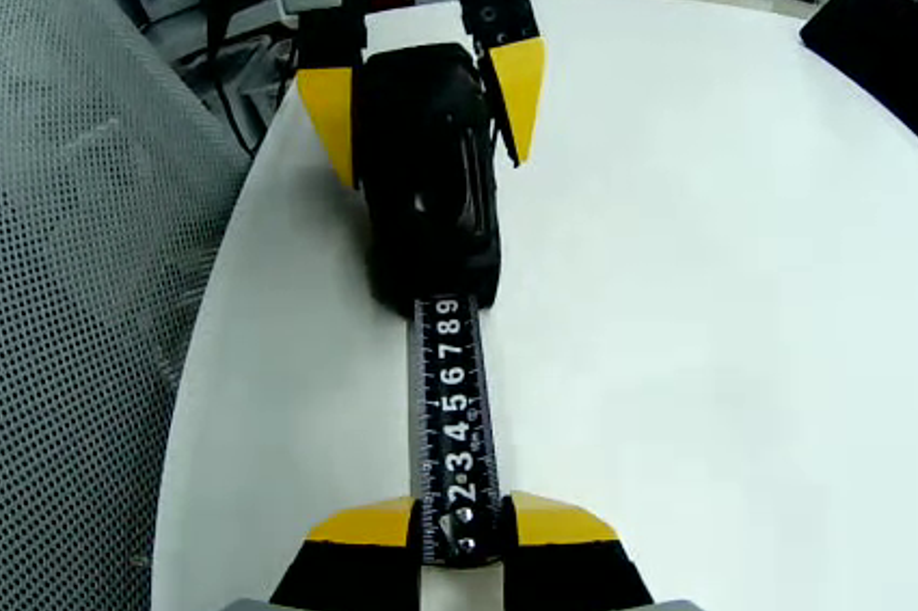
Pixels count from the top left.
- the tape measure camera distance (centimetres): 14
